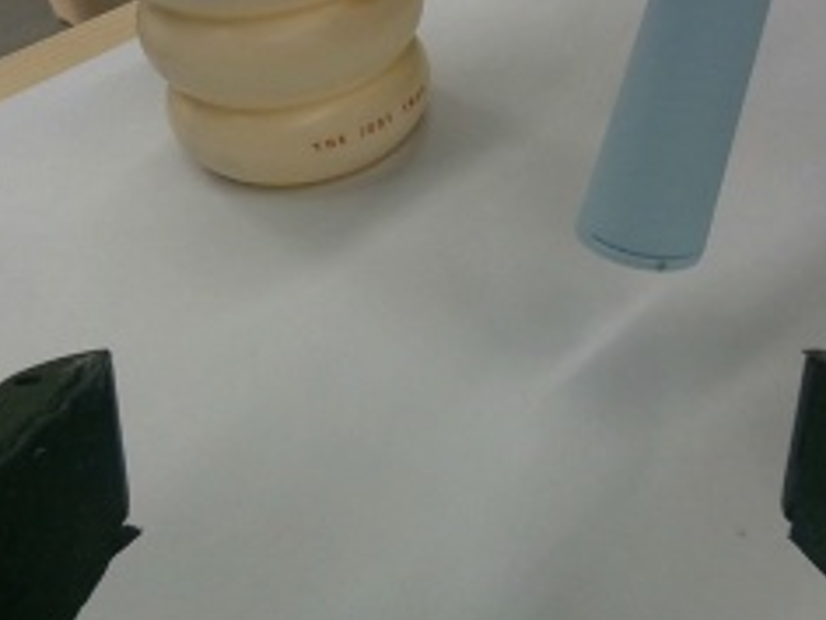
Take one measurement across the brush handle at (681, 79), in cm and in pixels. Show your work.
True span ≈ 2.7 cm
Endpoints: (626, 65), (745, 97)
Span in pixels = sqrt((745 - 626)^2 + (97 - 65)^2) = 123 px
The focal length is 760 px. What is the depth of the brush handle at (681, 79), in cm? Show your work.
Depth = focal length * true span / span in pixels = 760 * 2.7 / 123 = 16.7 cm
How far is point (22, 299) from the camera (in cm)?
26.3
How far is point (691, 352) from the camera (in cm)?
21.7
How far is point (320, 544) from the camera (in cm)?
19.0
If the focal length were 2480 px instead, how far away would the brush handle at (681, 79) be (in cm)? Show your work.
Depth = focal length * true span / span in pixels = 2480 * 2.7 / 123 = 54.4 cm
